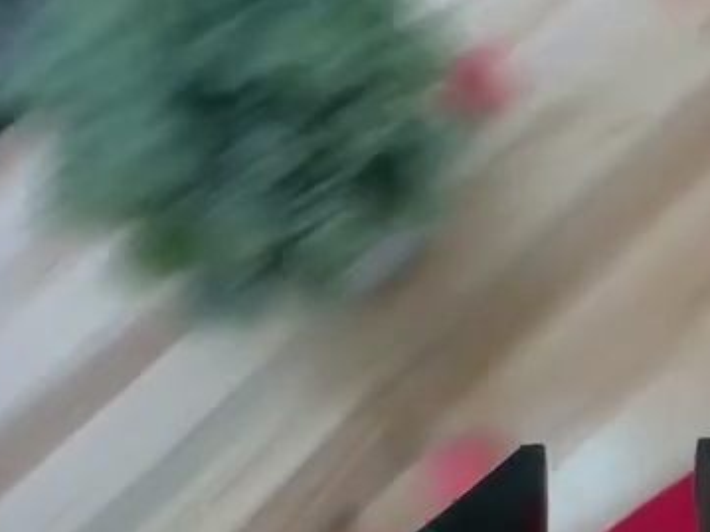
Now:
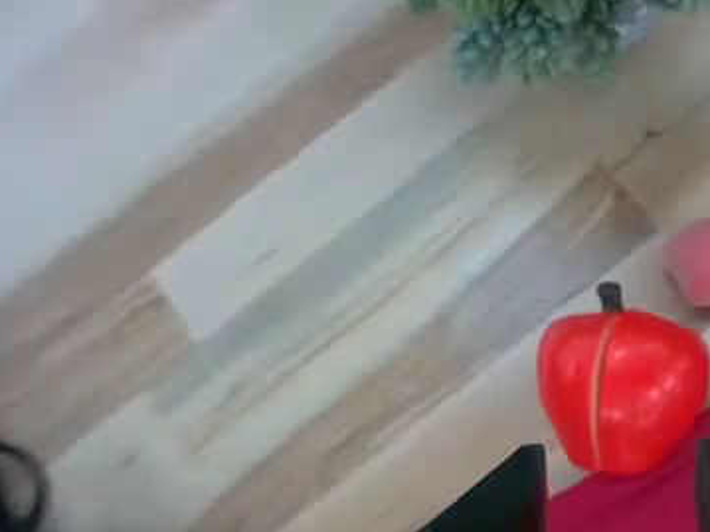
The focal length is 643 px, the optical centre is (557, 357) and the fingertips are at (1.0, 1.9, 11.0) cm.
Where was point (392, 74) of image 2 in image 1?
[180, 335]
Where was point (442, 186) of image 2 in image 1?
[224, 429]
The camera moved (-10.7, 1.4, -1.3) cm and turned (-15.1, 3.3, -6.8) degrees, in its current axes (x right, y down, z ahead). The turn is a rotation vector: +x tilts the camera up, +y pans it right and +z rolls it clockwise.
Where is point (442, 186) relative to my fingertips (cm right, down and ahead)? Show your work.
Same point in image 1: (224, 429)
Lens distortion: small
With the camera's turn undone = (224, 429) rotated by (15.1, -3.3, 6.8) degrees = (174, 214)
Shift in x = 174 - 442 = -268 px
Pixels from centre = 174 - 557 = -383 px
Depth = (focal length × move right - pixels from centre × move ahead) / shift = (643 × (-10.7) - (-383) × (-1.3)) / (-268) = (-6880.1 - 497.9) / (-268) = -7378 / (-268) = 27.5 cm
Right of the camera = (x - centre x) × depth / focal length = (442 - 557) × 27.5 / 643 = -4.9 cm
Down from the camera = (y - centre y) × depth / focal length = (186 - 357) × 27.5 / 643 = -7.3 cm
Offset = (right, down, depth) - fingertips = (-4.9, -7.3, 27.5) - (1.0, 1.9, 11.0) = (-5.9, -9.2, 16.5) cm
Between the fingers? no
